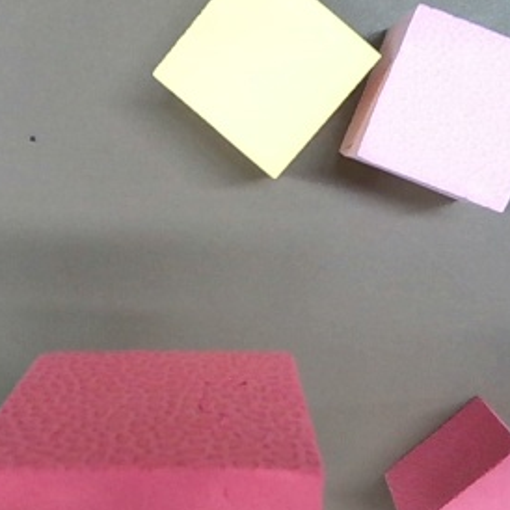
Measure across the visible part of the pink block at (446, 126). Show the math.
Real span ≈ 6.1 cm
Edge pixels: (423, 187), (486, 28)
Span in pixels = √((486 - 423)² + (187 - 28)²) = 171 px
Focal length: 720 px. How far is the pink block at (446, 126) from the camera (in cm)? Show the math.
Depth = focal length · real span / span in pixels = 720 · 6.1 / 171 = 25.7 cm
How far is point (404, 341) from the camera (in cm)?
33.8
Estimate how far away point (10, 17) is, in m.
0.34
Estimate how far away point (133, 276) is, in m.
0.35
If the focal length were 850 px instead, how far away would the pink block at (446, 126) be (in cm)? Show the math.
Depth = focal length · real span / span in pixels = 850 · 6.1 / 171 = 30.3 cm
